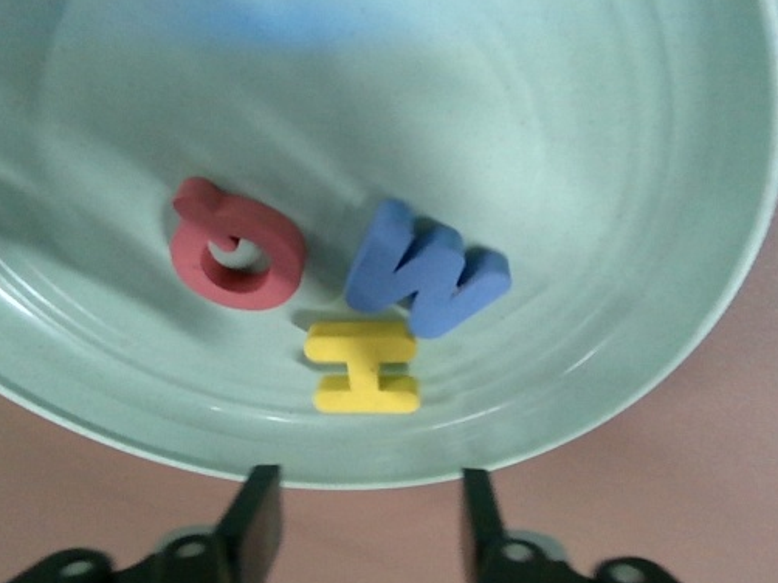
Is the plate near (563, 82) positioned to the left or right of the gripper in this frame?

Right

For the plate, give the up-or-down offset from the gripper's boresight in the wrist image. Answer in centimetres.

Up 11 centimetres

